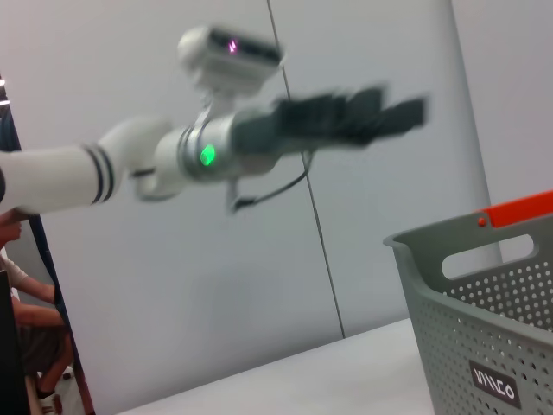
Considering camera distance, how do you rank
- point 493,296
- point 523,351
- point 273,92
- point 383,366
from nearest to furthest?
point 523,351 < point 493,296 < point 383,366 < point 273,92

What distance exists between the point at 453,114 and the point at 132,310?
596 millimetres

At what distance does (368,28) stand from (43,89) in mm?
489

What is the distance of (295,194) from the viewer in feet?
2.705

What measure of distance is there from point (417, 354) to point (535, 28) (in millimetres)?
455

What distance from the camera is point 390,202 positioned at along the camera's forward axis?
86.3 cm

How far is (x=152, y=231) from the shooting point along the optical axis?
0.776 metres

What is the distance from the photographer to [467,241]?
1.847 feet

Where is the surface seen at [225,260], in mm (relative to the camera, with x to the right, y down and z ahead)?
(-87, 79, 806)

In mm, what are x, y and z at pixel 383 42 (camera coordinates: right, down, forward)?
(161, -264, 833)

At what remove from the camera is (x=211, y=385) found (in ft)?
2.505

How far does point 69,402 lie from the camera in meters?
2.634

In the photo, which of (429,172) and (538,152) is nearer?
(538,152)

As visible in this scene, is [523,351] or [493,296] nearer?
[523,351]

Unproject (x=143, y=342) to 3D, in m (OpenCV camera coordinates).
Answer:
(-0.204, 0.197, 0.780)

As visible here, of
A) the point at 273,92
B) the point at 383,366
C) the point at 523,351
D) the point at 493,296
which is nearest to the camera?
the point at 523,351

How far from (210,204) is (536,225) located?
444 millimetres

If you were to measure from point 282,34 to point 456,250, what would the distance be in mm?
430

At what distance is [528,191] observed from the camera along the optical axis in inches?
30.53

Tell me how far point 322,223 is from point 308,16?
1.047 ft

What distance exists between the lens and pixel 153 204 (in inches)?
30.54

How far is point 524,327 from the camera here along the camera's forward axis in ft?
1.065

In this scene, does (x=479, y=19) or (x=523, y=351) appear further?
(x=479, y=19)
